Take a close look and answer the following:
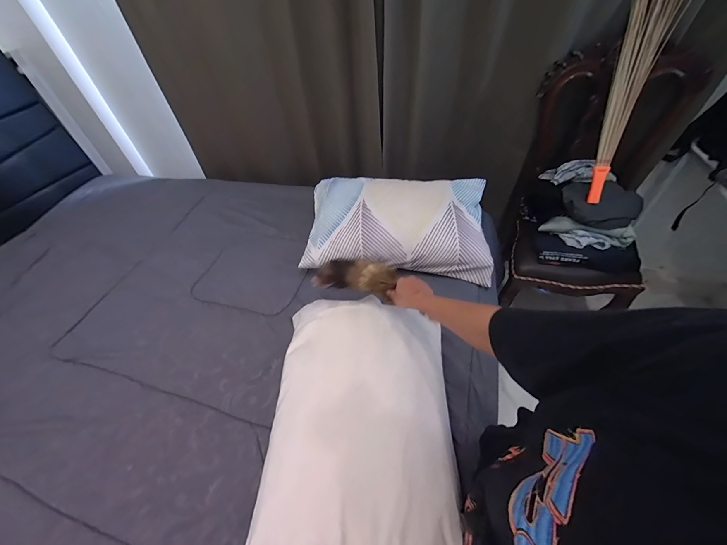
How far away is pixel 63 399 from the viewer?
814 mm

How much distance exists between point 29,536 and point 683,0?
1.893 meters

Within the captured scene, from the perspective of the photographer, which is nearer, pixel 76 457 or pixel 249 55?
pixel 76 457

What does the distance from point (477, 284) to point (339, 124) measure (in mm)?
860

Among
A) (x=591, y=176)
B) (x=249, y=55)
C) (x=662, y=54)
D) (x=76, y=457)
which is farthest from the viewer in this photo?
(x=249, y=55)

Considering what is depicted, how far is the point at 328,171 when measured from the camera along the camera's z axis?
148.4cm

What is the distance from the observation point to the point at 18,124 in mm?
1222

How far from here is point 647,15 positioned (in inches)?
31.52

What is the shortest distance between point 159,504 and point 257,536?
31.1cm

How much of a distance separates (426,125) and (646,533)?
1.322 meters

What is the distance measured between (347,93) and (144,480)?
1.322 meters

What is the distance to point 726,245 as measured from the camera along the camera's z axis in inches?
35.26

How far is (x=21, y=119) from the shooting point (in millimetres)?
1226

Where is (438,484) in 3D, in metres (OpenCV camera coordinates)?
(0.130, 0.368, 0.534)

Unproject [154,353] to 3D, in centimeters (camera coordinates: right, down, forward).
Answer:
(-61.7, 23.8, 90.4)

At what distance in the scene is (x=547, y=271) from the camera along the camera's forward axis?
3.826ft

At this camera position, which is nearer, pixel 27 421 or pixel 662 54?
pixel 27 421

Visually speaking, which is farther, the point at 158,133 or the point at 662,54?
the point at 158,133

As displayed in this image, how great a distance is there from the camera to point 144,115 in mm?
1378

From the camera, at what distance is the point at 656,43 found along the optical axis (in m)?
0.817

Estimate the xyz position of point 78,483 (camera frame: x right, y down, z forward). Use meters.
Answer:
(-0.643, 0.477, 0.694)

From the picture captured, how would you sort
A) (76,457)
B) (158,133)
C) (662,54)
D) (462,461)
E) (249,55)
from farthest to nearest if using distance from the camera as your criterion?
(158,133) > (249,55) > (662,54) > (76,457) > (462,461)

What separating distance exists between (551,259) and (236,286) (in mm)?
1147
